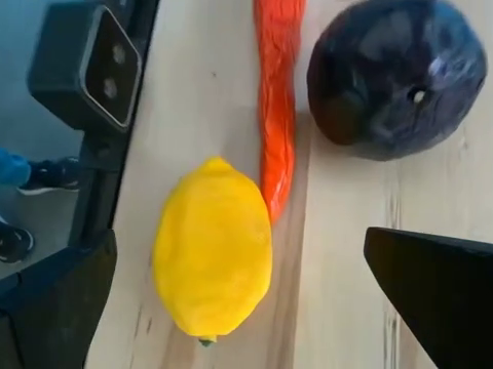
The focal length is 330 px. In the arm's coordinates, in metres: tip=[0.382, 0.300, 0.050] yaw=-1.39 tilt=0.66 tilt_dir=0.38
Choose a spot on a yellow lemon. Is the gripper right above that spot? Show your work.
Yellow lemon: pixel (213, 246)
Spot straight below the gripper: (247, 245)
Offset right in the picture ≈ -0.012 m
Offset up in the picture ≈ -0.001 m
Picture right, in the arm's axes = (cos(yaw), sin(yaw)) = (cos(-1.39), sin(-1.39)) = (0.180, -0.984)
Picture up, in the arm's axes = (-sin(yaw), cos(yaw)) = (0.984, 0.180)
Move = offset right × picture right + offset up × picture up = -0.012 × (0.180, -0.984) + (-0.001) × (0.984, 0.180) = (-0.003, 0.012) m
Target = tip + move = (0.382, 0.300) + (-0.003, 0.012) = (0.379, 0.312) m
Length of the move = √((-0.003)² + 0.012²) = 0.012 m
Lined up (within 0.02 m)? 0.012 < 0.02, so yes
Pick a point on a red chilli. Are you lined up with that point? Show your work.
Red chilli: pixel (279, 103)
Spot straight below the gripper: (247, 245)
Offset right in the picture ≈ 0.016 m
Offset up in the picture ≈ 0.070 m
Picture right, in the arm's axes = (cos(yaw), sin(yaw)) = (cos(-1.39), sin(-1.39)) = (0.180, -0.984)
Picture up, in the arm's axes = (-sin(yaw), cos(yaw)) = (0.984, 0.180)
Move = offset right × picture right + offset up × picture up = 0.016 × (0.180, -0.984) + 0.070 × (0.984, 0.180) = (0.072, -0.003) m
Target = tip + move = (0.382, 0.300) + (0.072, -0.003) = (0.454, 0.297) m
Length of the move = √(0.072² + (-0.003)²) = 0.072 m
Lined up (within 0.02 m)? 0.072 ≥ 0.02, so no
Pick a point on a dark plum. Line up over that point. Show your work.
Dark plum: pixel (395, 76)
Spot straight below the gripper: (247, 245)
Offset right in the picture ≈ 0.055 m
Offset up in the picture ≈ 0.056 m
Picture right, in the arm's axes = (cos(yaw), sin(yaw)) = (cos(-1.39), sin(-1.39)) = (0.180, -0.984)
Picture up, in the arm's axes = (-sin(yaw), cos(yaw)) = (0.984, 0.180)
Move = offset right × picture right + offset up × picture up = 0.055 × (0.180, -0.984) + 0.056 × (0.984, 0.180) = (0.065, -0.044) m
Target = tip + move = (0.382, 0.300) + (0.065, -0.044) = (0.447, 0.256) m
Length of the move = √(0.065² + (-0.044)²) = 0.078 m
Lined up to begin with (within 0.02 m)? 0.078 ≥ 0.02, so no
